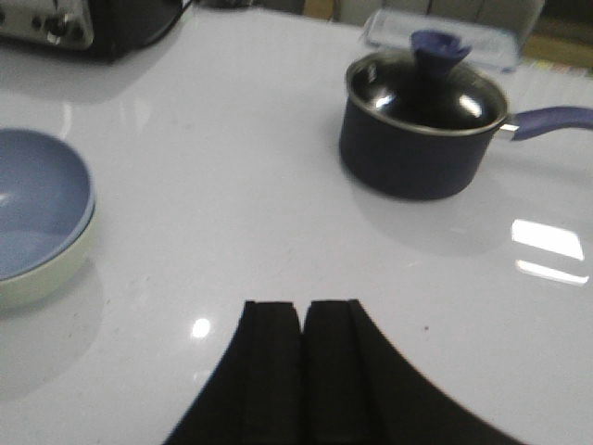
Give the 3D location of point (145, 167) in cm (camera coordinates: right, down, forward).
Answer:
(-16.0, -4.8, 49.3)

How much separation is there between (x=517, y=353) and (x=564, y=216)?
0.21 metres

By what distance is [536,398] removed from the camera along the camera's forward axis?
0.34 m

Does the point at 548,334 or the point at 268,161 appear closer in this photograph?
the point at 548,334

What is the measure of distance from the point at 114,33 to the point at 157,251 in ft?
1.21

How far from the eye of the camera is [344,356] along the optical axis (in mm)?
93

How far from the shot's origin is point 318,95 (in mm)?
654

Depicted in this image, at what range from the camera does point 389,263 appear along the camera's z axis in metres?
0.42

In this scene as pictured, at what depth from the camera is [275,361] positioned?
9.0 cm

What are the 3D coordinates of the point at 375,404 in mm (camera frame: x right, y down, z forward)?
(14, 32, 77)

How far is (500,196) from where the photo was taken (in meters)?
0.51

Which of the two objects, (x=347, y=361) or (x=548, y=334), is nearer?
(x=347, y=361)

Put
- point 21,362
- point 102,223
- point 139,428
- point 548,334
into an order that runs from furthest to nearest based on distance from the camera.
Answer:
point 102,223 > point 548,334 > point 21,362 > point 139,428

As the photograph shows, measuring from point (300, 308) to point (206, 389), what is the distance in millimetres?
296

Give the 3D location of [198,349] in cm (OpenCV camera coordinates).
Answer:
(-7.0, 10.2, 33.9)

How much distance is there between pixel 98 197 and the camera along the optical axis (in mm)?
451

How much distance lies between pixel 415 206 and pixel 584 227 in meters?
0.18

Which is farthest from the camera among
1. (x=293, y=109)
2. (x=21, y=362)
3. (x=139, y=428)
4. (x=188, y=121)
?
(x=293, y=109)

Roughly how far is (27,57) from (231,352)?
2.286 ft

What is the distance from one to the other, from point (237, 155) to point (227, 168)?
28 mm

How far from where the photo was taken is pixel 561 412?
330 mm

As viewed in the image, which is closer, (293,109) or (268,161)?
(268,161)

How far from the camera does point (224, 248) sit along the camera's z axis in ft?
1.36
